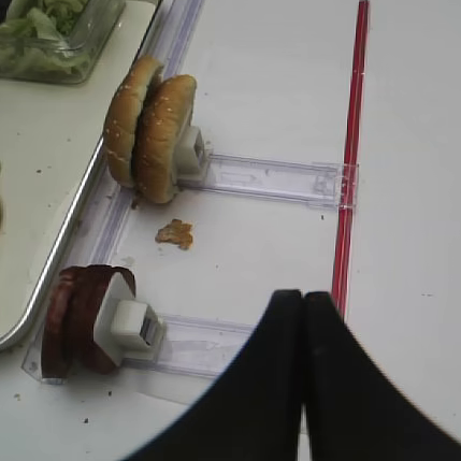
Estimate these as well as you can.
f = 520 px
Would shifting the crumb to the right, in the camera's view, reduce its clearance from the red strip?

yes

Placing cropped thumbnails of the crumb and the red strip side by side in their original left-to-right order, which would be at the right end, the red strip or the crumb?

the red strip

